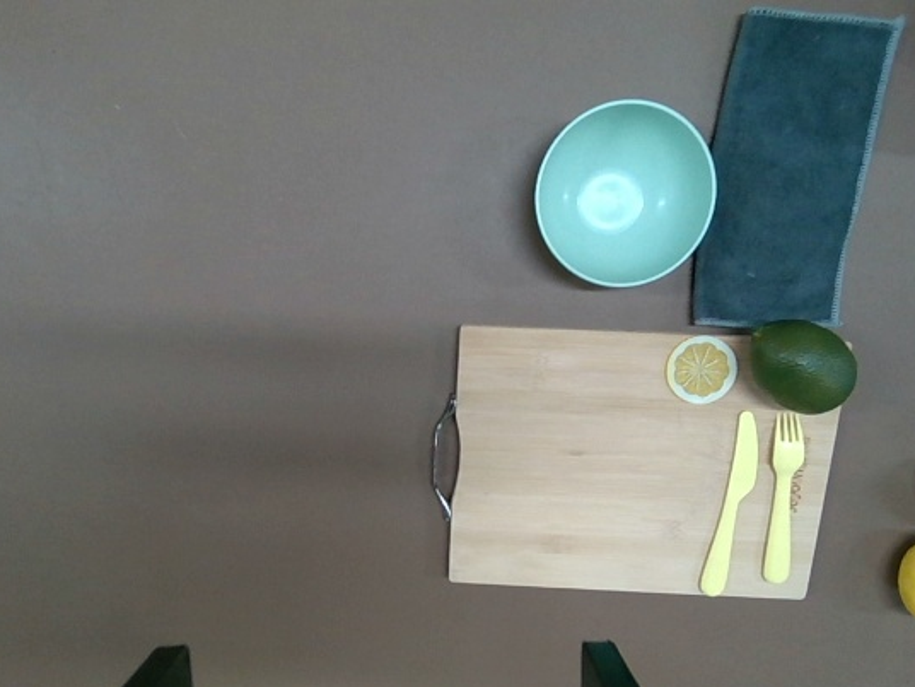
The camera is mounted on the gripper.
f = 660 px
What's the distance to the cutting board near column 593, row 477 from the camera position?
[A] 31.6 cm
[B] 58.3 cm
[B] 58.3 cm
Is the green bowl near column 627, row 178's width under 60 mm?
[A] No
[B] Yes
[A] No
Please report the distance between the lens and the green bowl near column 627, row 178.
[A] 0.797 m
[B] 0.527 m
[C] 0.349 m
[B] 0.527 m
